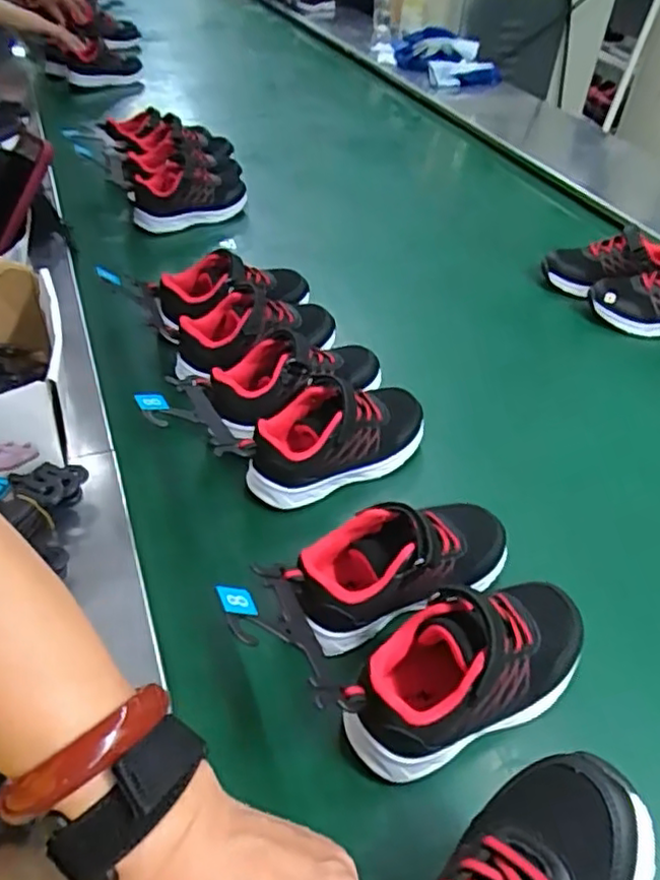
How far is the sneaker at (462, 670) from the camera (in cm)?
39.8
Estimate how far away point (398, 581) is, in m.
0.417
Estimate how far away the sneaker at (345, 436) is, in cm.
56.6
